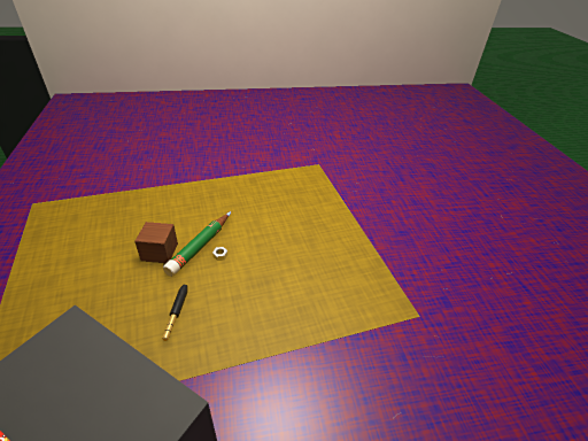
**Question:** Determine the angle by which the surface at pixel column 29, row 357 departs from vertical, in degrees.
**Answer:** 90

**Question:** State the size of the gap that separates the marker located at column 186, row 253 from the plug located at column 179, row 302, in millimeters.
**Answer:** 20

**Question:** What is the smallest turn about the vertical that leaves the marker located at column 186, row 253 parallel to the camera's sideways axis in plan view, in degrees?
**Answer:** 62

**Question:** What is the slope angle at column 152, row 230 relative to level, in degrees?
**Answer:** 0

